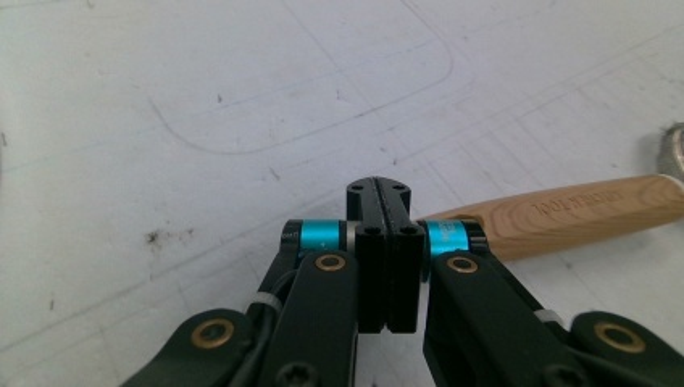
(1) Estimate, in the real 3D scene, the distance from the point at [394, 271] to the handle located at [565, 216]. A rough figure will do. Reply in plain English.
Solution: Around 71 millimeters.
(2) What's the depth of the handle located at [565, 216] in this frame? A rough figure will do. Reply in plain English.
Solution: I'd estimate 110 millimeters.
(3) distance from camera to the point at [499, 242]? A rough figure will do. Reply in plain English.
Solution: I'd estimate 104 millimeters.
